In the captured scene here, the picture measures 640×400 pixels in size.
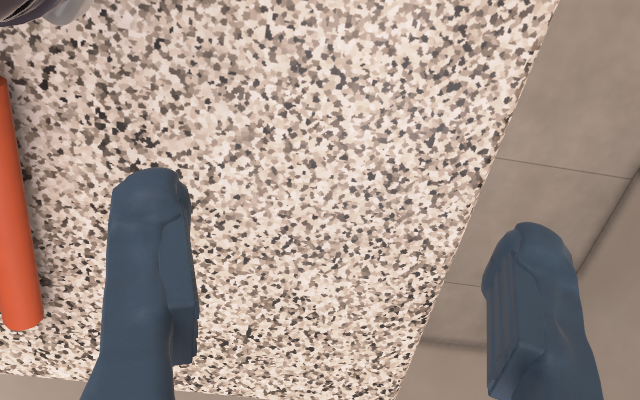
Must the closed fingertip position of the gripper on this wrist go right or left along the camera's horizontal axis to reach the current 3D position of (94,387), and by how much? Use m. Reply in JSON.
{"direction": "left", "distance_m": 0.037}

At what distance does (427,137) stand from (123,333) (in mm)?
323

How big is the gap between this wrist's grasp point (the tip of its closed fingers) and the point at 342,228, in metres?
0.295

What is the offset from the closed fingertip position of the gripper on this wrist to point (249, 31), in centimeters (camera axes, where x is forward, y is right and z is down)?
(20.7, -5.2, -11.9)

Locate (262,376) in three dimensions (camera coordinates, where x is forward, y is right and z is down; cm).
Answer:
(51.6, -6.0, 18.3)

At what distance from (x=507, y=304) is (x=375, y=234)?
32.0 centimetres

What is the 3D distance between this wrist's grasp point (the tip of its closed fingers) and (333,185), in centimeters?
27.2

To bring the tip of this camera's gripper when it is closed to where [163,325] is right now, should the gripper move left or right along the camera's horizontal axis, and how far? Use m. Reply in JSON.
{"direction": "left", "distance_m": 0.031}

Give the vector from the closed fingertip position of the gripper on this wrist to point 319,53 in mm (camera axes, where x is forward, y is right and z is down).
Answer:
(215, -6, -107)

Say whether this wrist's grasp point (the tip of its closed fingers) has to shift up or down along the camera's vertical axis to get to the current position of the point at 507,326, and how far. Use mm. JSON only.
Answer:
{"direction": "down", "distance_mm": 17}

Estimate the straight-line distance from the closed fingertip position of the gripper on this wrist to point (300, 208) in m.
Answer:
0.283

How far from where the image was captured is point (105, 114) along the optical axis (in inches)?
14.13

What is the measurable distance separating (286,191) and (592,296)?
1408 mm

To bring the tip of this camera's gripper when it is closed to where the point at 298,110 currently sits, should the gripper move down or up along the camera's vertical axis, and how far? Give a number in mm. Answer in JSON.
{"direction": "up", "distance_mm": 72}

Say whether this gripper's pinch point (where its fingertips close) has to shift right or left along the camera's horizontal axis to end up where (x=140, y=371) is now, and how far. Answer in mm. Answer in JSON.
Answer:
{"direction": "left", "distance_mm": 32}

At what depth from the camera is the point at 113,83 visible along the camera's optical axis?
34.7 cm

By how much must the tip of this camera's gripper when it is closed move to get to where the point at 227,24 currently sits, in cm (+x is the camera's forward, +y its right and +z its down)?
(20.4, -6.6, -12.3)

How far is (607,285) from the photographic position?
1431mm

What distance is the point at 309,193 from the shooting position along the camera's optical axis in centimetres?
39.8

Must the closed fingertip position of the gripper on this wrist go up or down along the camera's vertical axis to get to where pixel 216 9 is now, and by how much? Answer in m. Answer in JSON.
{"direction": "up", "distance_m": 0.131}
